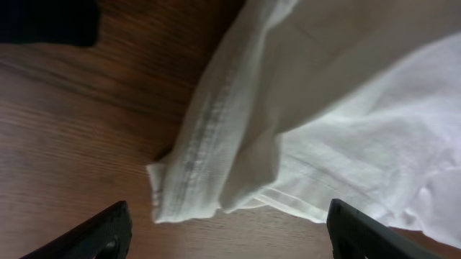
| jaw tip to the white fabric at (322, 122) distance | 8.3 cm |
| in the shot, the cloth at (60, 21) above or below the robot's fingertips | above |
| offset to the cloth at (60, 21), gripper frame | 6.5 cm to the left, then 7.0 cm up, then 2.7 cm forward |
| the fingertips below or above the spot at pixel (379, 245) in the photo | above |
